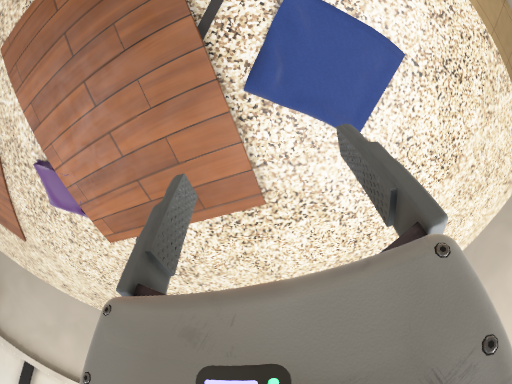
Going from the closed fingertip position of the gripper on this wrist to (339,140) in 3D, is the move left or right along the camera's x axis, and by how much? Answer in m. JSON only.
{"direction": "right", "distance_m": 0.049}

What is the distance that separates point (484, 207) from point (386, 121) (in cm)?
57.6

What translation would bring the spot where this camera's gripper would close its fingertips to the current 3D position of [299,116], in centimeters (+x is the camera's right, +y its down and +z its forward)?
(6.2, -9.4, 17.1)

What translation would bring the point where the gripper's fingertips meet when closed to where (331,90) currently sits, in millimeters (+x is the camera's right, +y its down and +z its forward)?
(106, -129, 142)

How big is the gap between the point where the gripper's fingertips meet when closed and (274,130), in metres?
0.200

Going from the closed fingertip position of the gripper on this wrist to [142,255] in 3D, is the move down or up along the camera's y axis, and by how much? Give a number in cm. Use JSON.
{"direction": "down", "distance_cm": 4.8}

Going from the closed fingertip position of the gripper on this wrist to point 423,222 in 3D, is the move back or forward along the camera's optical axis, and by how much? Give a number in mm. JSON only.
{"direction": "back", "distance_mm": 88}

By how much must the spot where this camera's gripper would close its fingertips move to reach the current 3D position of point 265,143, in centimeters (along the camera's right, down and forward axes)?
(1.1, -5.7, 19.7)

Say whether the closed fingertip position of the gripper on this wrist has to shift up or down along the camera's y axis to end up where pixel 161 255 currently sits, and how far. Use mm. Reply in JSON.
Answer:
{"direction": "down", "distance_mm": 50}

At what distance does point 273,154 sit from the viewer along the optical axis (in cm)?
35.3

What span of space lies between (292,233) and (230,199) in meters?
0.163

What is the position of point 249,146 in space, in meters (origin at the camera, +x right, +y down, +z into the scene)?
(-0.010, -0.072, 0.344)

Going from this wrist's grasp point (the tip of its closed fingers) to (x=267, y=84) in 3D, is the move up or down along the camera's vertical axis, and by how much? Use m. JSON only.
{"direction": "up", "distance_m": 0.126}

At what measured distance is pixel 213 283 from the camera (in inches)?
22.83

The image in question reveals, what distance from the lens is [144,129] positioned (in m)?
0.304

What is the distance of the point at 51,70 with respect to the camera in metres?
0.222

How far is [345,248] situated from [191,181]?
1.276ft

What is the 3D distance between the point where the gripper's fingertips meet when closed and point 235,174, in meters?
0.214

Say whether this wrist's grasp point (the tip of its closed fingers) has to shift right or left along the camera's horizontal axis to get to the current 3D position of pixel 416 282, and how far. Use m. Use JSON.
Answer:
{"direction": "right", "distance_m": 0.029}

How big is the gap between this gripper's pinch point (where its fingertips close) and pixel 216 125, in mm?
189
